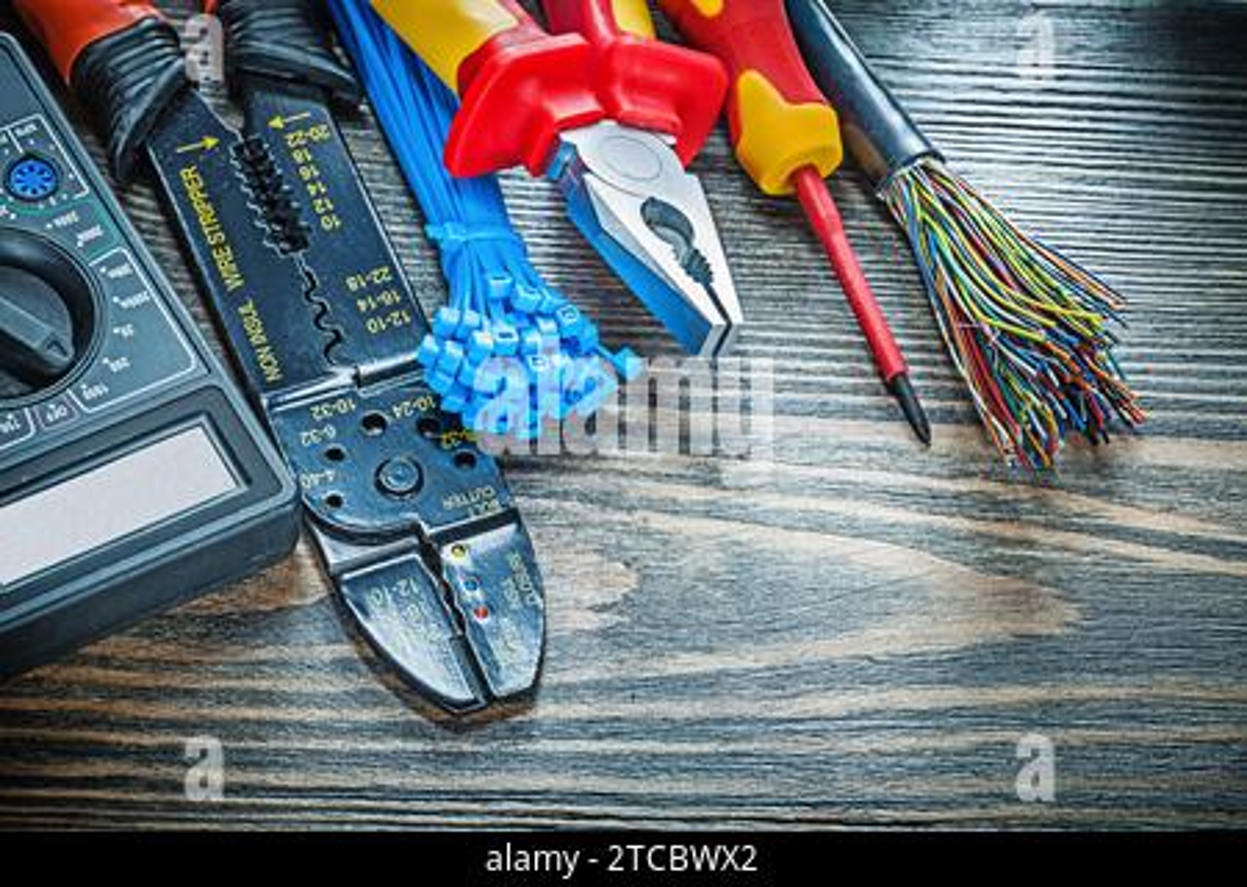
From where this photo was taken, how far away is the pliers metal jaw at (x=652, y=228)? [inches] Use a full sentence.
The distance from the camera to the pliers metal jaw at (x=652, y=228) is 21.2in.

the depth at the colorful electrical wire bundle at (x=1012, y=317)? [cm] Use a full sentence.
The colorful electrical wire bundle at (x=1012, y=317) is at a depth of 54.7cm.

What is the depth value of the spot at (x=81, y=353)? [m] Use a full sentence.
The camera sees the spot at (x=81, y=353) at a depth of 0.510m.

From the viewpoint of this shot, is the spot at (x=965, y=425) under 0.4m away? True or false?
False.

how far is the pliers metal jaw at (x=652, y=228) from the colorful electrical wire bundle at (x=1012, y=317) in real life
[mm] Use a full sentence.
The distance of the colorful electrical wire bundle at (x=1012, y=317) from the pliers metal jaw at (x=652, y=228) is about 69mm.

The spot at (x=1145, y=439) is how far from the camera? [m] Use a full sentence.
The spot at (x=1145, y=439) sits 0.551m from the camera.

